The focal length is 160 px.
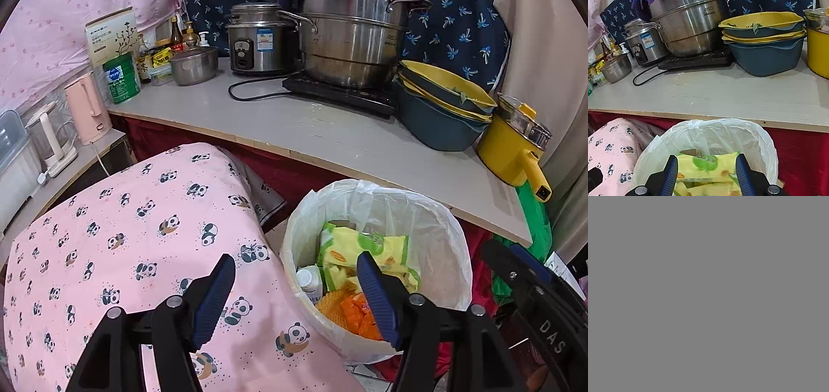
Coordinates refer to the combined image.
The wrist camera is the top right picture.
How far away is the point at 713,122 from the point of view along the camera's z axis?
12.64 inches

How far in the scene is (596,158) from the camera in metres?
0.359

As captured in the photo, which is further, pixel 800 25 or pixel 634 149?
pixel 634 149

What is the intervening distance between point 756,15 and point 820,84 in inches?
11.96

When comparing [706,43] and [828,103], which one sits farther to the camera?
[706,43]

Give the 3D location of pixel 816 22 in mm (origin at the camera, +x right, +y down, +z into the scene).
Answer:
(254, -189, 293)

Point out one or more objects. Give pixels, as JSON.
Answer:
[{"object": "yellow-green snack bag", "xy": [705, 166]}]

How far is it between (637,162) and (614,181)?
0.285ft

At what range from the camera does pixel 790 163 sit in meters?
0.428

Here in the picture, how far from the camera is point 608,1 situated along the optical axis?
3.281ft

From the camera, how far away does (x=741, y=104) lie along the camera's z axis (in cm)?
33.5

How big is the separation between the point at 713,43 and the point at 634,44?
42.9 cm

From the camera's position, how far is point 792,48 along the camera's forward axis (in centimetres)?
34.0

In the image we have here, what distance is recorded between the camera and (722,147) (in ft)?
1.149

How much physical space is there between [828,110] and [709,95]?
0.277 metres

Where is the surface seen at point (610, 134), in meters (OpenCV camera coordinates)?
(-0.308, 0.103, 0.429)

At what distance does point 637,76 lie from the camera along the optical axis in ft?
2.308

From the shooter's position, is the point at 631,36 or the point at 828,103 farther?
the point at 631,36
